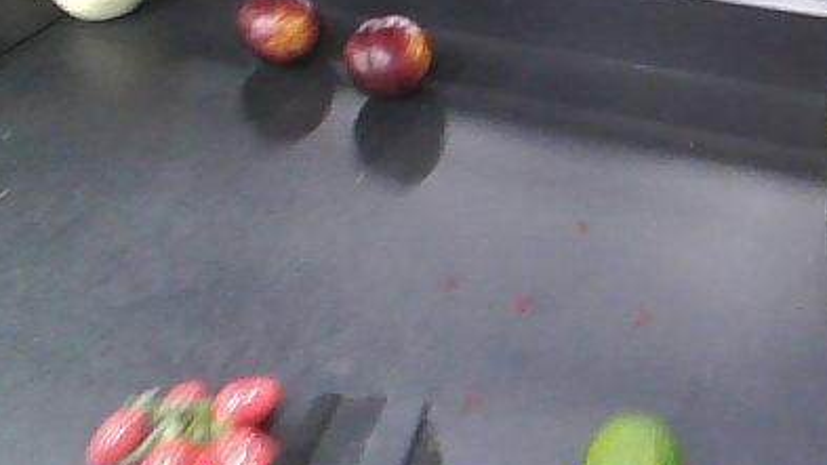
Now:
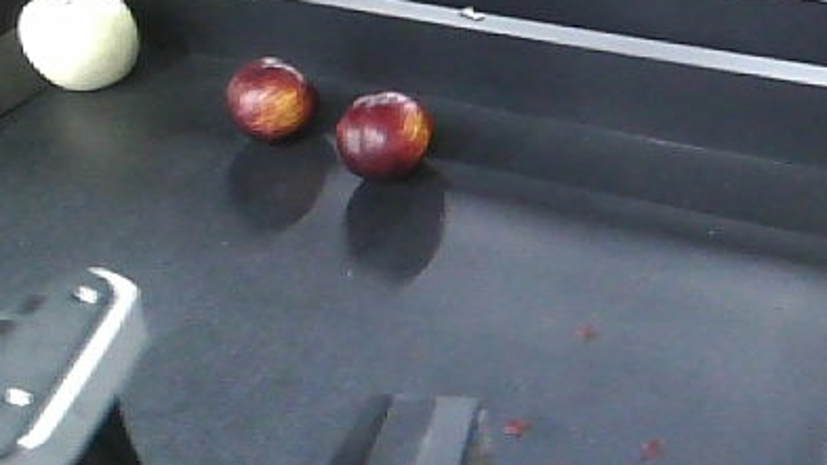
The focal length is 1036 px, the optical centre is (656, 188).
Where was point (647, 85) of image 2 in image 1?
[631, 13]
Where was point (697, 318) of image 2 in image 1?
[680, 214]
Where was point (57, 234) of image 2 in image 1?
[85, 144]
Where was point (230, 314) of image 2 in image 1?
[253, 211]
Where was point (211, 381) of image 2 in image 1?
[241, 266]
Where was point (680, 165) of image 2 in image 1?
[662, 86]
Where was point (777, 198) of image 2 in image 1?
[751, 115]
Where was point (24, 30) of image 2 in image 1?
out of view
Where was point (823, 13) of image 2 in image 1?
out of view
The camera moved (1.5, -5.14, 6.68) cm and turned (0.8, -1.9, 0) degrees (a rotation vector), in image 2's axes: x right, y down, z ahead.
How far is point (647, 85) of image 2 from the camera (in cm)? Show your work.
Same point in image 1: (631, 13)
Lens distortion: small
Corrected for the turn = (631, 13) rotated by (-0.8, 1.9, 0) degrees = (665, 28)
Shift in y = 28 - 85 = -57 px
Pixels from centre = 28 - 188 = -160 px
Depth = (focal length * move down - pixels from centre * move ahead) / shift = (1036 * (-5.14) - (-160) * 6.68) / (-57) = (-5325.04 - (-1068.8)) / (-57) = -4256.24 / (-57) = 74.7 cm
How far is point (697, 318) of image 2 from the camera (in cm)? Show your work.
Same point in image 1: (680, 214)
Lens distortion: small
Corrected for the turn = (680, 214) rotated by (-0.8, 1.9, 0) degrees = (714, 229)
Shift in y = 229 - 318 = -89 px
Pixels from centre = 229 - 188 = 41 px
Depth = (focal length * move down - pixels from centre * move ahead) / shift = (1036 * (-5.14) - 41 * 6.68) / (-89) = (-5325.04 - 273.88) / (-89) = -5598.92 / (-89) = 62.9 cm
